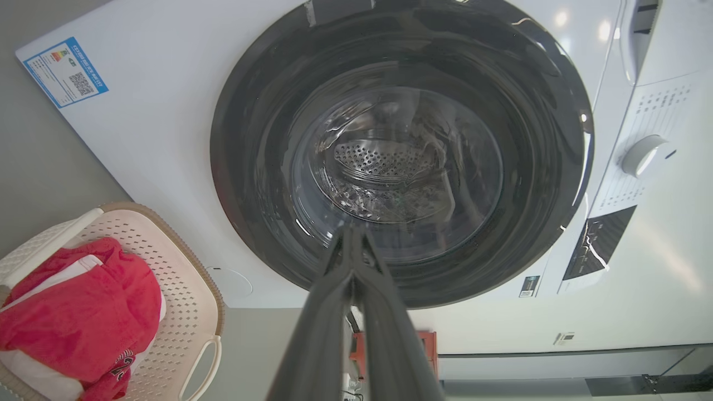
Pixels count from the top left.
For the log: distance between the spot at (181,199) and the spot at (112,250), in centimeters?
12.1 cm
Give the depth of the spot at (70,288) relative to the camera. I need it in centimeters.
I'd estimate 32.2 cm.
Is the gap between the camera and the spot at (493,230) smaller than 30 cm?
no
